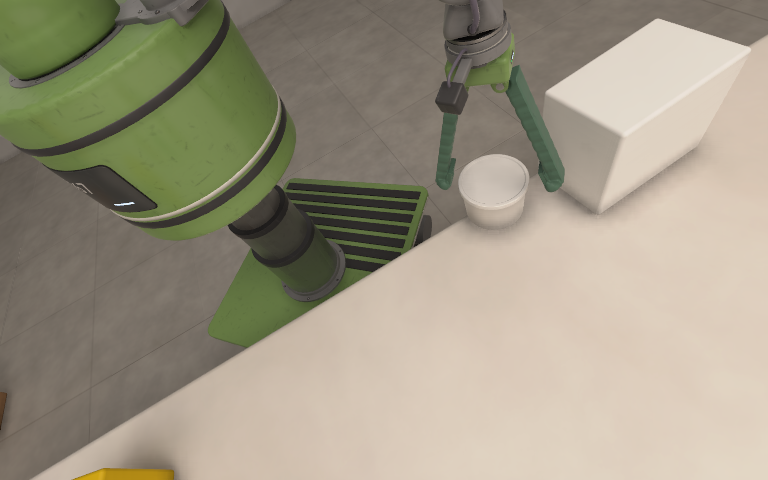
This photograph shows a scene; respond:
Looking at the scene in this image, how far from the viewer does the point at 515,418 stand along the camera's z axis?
490 millimetres

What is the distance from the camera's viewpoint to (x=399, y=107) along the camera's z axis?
214.6 centimetres

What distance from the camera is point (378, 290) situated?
2.134 ft

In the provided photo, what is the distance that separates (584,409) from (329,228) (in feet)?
2.652

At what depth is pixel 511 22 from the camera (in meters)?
2.280

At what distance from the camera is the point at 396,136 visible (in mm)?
2020

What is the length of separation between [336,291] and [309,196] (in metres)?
0.376

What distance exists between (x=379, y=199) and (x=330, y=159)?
3.450 feet

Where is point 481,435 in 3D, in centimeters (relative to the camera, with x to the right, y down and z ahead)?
(13.1, 26.2, 49.0)

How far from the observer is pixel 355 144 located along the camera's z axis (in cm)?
208.1

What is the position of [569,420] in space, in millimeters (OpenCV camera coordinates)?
(240, 233, 472)

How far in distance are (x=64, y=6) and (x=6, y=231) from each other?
10.779ft

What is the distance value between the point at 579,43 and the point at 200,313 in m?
2.429

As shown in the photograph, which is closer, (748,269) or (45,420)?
(748,269)

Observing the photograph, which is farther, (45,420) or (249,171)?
(45,420)

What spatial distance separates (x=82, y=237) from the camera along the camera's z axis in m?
2.345

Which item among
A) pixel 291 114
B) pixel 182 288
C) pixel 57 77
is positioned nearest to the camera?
pixel 57 77

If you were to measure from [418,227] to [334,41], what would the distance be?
2.334m

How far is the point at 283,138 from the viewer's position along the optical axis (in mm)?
612

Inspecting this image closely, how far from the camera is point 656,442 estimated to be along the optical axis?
43.7 centimetres

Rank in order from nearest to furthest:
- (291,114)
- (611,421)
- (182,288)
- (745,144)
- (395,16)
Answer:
(611,421), (745,144), (182,288), (291,114), (395,16)

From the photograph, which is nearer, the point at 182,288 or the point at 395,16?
the point at 182,288

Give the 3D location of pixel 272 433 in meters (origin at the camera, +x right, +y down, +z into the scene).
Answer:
(-0.174, 0.301, 0.569)
